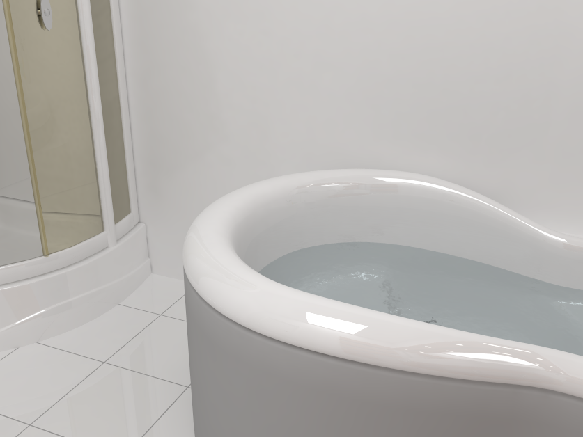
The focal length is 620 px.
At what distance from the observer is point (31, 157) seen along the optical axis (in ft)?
6.73

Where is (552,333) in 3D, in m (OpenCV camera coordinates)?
(0.65, 0.29, 1.52)

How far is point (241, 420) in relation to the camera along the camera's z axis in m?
1.38

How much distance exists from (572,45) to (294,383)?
1.26 metres

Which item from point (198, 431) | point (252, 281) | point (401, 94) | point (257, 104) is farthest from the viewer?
point (257, 104)

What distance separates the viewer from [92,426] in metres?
1.84

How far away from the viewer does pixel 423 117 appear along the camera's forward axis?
2.00m

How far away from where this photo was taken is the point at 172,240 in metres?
2.61

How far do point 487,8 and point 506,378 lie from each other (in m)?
1.13

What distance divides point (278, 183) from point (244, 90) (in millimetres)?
507

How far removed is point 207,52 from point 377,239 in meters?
0.91

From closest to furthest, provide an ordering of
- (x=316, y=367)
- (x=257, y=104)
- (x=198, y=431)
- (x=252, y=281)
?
(x=316, y=367) → (x=252, y=281) → (x=198, y=431) → (x=257, y=104)

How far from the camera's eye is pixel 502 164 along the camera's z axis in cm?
195

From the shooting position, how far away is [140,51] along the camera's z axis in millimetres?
2344

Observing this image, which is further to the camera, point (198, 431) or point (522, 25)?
point (522, 25)

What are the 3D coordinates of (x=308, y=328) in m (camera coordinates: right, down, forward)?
(0.03, 0.21, 1.20)

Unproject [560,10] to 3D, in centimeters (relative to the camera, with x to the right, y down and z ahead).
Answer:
(76, -59, 173)

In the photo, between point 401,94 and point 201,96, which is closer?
point 401,94

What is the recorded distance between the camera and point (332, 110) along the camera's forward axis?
212 centimetres

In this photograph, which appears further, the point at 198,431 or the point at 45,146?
the point at 45,146

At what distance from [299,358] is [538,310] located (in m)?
0.76

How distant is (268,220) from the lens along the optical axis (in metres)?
1.83

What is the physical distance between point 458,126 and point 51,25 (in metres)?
1.34
